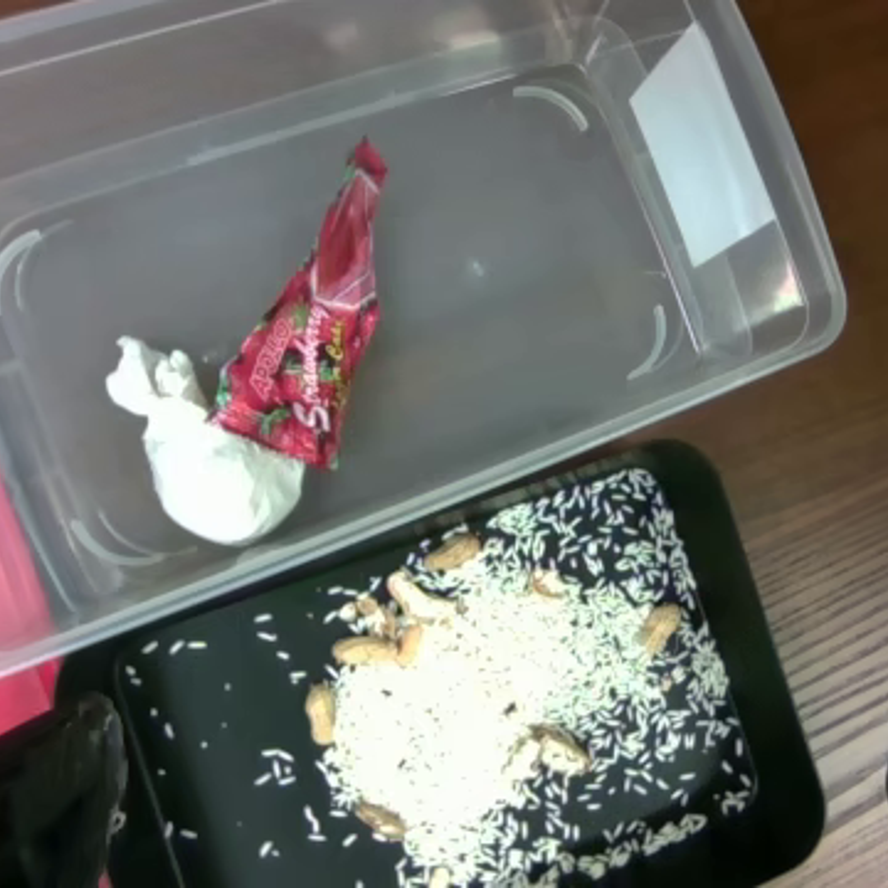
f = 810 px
**Figure out the distance from the fingertips to the red wrapper at [312, 349].**
about 0.247 metres

